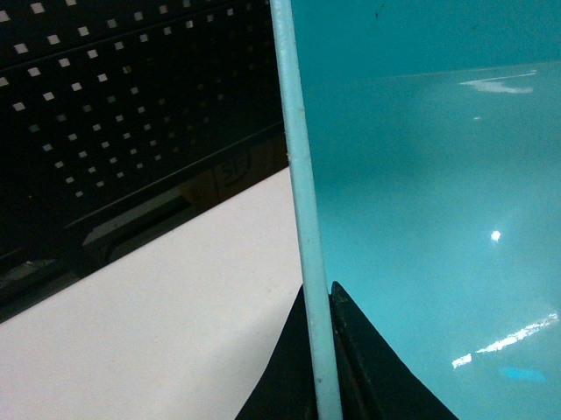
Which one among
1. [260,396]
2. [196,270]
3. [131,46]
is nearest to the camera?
[260,396]

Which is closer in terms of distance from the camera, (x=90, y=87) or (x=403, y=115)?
(x=403, y=115)

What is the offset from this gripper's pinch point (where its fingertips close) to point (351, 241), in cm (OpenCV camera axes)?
(1.9, -1.2, 6.0)

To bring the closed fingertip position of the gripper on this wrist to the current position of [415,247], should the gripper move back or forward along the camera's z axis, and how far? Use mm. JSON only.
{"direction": "forward", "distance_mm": 68}

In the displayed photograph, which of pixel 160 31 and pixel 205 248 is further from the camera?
pixel 160 31

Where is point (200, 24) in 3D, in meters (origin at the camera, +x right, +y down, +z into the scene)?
(-0.133, -0.294, 0.532)

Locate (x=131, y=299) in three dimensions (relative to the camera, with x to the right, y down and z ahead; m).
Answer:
(-0.156, 0.081, 0.352)

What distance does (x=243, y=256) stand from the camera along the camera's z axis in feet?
1.259

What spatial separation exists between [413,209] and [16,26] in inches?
18.94

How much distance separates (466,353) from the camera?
0.517ft

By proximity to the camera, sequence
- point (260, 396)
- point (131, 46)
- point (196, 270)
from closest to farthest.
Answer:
point (260, 396) < point (196, 270) < point (131, 46)

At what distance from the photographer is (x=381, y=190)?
16.9 centimetres

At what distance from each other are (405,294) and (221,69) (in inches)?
22.01

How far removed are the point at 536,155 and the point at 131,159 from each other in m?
0.588

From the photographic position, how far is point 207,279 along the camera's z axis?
36.5 centimetres

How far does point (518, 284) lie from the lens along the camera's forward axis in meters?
0.167

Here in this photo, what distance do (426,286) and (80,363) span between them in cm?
30.5

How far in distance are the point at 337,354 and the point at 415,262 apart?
0.334 ft

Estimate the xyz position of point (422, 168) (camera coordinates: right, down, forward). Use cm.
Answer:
(6.6, -2.5, 17.6)

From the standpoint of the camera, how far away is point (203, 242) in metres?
0.409

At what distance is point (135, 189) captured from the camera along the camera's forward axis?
0.652m

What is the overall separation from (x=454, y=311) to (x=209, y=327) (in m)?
0.234

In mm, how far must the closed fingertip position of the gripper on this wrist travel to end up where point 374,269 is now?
68

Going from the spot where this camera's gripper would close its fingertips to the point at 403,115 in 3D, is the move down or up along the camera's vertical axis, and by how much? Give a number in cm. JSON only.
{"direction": "up", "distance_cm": 7.3}

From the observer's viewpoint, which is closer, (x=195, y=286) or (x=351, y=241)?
(x=351, y=241)

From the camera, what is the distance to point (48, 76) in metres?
0.448

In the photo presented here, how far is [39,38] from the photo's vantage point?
0.419 metres
